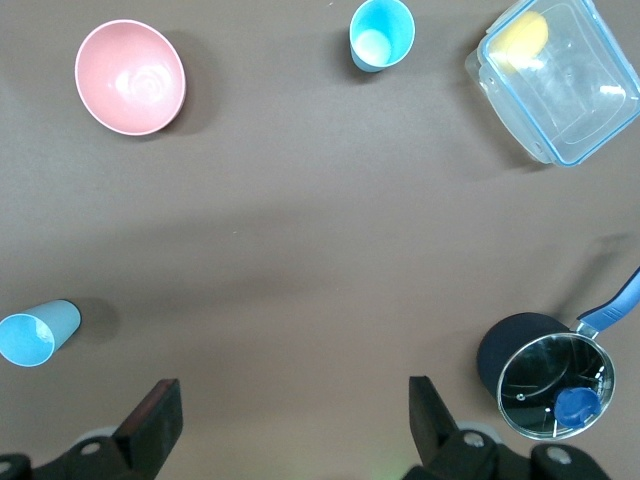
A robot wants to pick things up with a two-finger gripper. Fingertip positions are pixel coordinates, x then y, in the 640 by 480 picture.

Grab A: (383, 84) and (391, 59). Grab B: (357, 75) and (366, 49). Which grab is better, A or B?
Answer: B

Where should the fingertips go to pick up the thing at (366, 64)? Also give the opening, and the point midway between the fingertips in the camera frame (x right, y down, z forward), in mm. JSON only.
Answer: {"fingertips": [[356, 72], [367, 53]], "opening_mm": 26, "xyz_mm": [50, -229, 493]}

